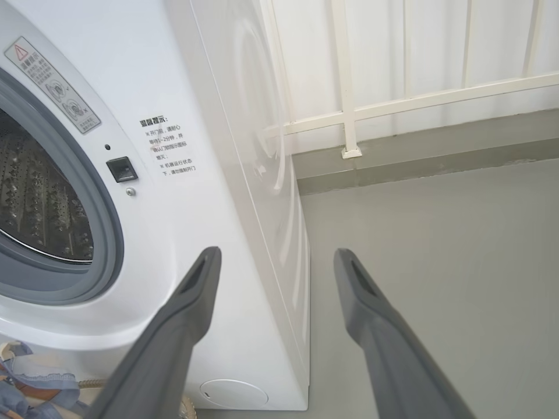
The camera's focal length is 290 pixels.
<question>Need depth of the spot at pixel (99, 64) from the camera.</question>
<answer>I'd say 184 mm.</answer>
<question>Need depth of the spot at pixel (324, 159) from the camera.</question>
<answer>I'd say 1100 mm.</answer>
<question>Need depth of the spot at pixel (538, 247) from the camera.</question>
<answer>I'd say 637 mm.</answer>
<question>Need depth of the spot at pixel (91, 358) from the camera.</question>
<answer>I'd say 408 mm.</answer>
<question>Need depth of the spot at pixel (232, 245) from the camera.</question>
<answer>I'd say 262 mm.</answer>
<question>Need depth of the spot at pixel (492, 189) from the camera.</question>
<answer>I'd say 853 mm.</answer>
